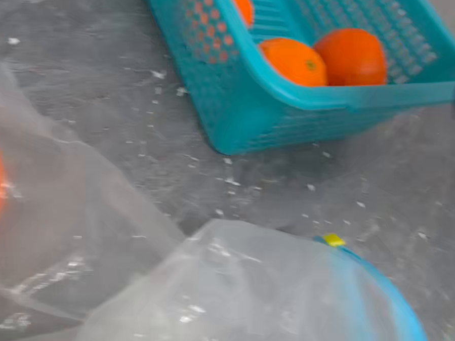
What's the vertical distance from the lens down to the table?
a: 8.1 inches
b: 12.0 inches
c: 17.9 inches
a
